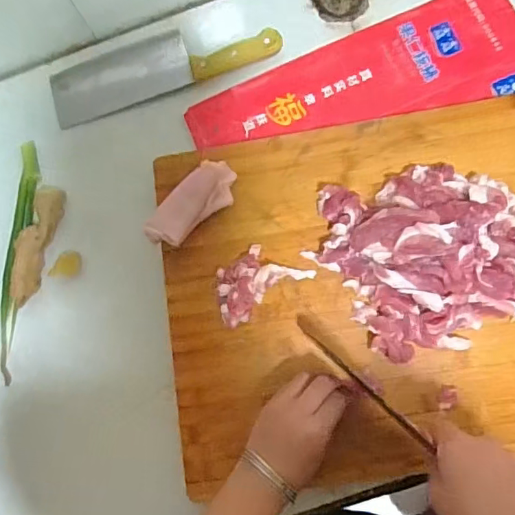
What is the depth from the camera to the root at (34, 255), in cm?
57.6
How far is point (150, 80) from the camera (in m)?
0.590
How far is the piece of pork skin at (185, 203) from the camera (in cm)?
53.8
